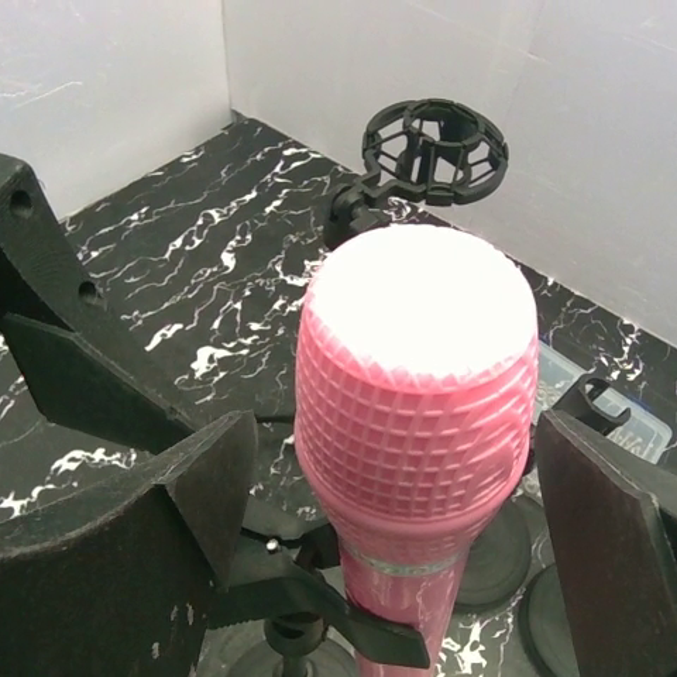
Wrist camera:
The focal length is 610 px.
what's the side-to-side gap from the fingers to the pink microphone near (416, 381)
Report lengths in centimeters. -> 0.4 to the right
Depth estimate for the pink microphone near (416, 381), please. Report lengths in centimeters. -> 8.8
